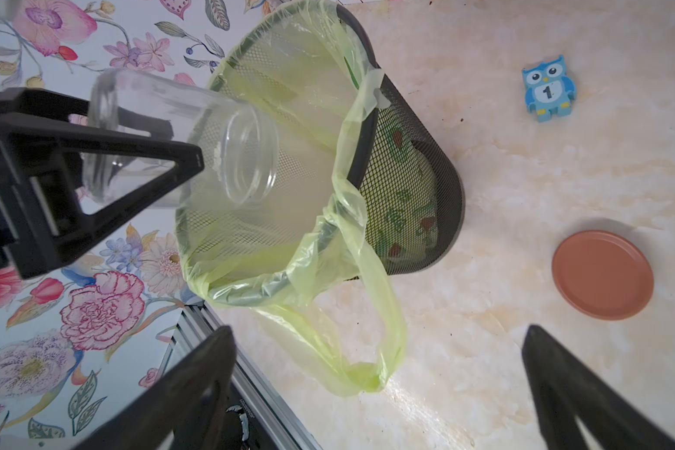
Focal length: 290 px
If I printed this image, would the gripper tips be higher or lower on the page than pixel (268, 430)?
higher
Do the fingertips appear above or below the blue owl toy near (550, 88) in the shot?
below
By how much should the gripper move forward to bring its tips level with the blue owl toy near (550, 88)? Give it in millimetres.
309 mm
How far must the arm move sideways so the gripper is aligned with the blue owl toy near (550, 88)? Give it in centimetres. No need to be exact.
21 cm right
